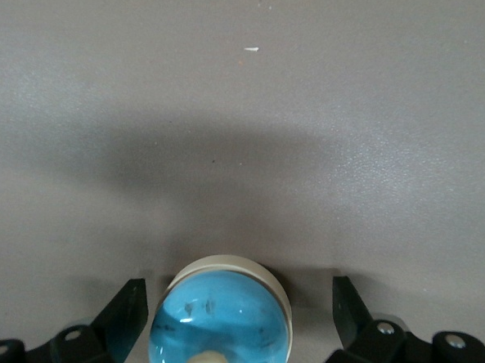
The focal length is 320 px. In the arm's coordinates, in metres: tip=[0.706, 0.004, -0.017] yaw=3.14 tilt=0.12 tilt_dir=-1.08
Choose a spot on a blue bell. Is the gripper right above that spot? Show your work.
Blue bell: at (221, 311)
Spot straight below the gripper: (239, 283)
Gap right in the image ≈ -0.002 m
Gap up in the image ≈ 0.006 m (measured in the arm's xy plane; from this camera angle, the point appears below the landing spot)
Image right, in the arm's axes = (cos(yaw), sin(yaw)) = (cos(3.14), sin(3.14)) = (-1.000, 0.002)
Image up, in the arm's axes = (-sin(yaw), cos(yaw)) = (-0.002, -1.000)
Move = gap right × image right + gap up × image up = -0.002 × (-1.000, 0.002) + 0.006 × (-0.002, -1.000) = (0.002, -0.006) m
Goal = tip + move = (0.706, 0.004) + (0.002, -0.006) = (0.708, -0.002) m
Distance to move = √(0.002² + (-0.006)²) = 0.006 m
Lined up (within 0.02 m)? 0.006 < 0.02, so yes
